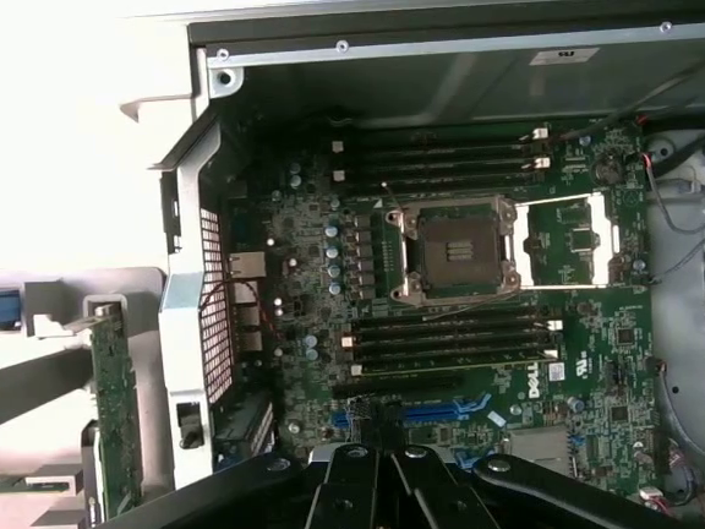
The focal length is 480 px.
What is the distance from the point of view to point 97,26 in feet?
0.655

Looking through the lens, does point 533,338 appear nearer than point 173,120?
No

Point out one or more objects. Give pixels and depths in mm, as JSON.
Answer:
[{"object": "gpu", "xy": [115, 394], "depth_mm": 308}]

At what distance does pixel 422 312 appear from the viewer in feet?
1.153

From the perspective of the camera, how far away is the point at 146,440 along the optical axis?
0.363 metres

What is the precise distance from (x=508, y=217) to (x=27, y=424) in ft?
1.293

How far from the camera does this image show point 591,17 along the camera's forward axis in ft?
0.716

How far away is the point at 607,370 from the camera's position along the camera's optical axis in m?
0.355

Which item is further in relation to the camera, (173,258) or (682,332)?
(682,332)

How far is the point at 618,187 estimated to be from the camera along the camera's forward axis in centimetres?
35.6

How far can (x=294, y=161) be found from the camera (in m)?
0.349

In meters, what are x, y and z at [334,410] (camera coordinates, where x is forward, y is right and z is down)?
(0.351, -0.013, 0.108)

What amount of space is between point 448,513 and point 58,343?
36.9cm

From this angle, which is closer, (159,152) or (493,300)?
(159,152)

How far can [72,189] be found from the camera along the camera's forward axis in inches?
14.45

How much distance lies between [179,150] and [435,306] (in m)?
0.212

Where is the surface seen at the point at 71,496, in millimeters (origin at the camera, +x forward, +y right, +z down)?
(360, -216, 178)

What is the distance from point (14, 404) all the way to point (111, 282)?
111 millimetres
